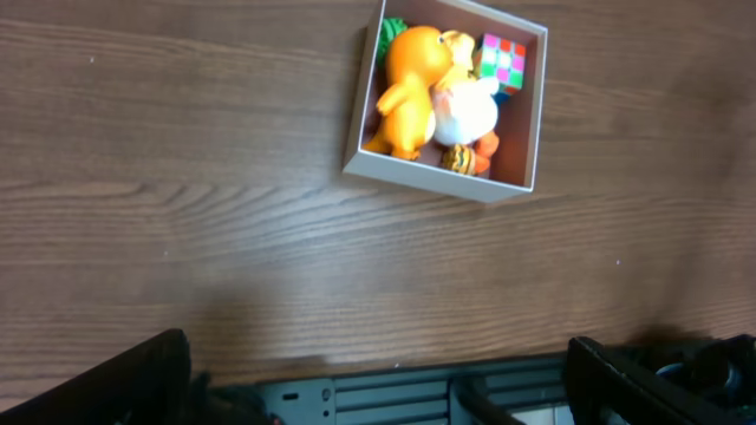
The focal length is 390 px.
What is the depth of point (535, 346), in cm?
48.4
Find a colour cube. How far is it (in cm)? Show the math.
Location: (500, 53)
Edges: (473, 60), (523, 76)
Apparent size = √((523 - 473)² + (76 - 60)²) = 52 px
Physical size ≈ 6.2 cm
Distance from the camera = focal length · physical size / apparent size = 390 · 6.2 / 52 = 46.5 cm
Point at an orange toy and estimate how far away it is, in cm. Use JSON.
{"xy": [418, 59], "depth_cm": 38.6}
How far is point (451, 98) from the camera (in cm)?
41.1
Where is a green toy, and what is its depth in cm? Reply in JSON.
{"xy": [392, 24], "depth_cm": 42.3}
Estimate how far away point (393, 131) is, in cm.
40.0
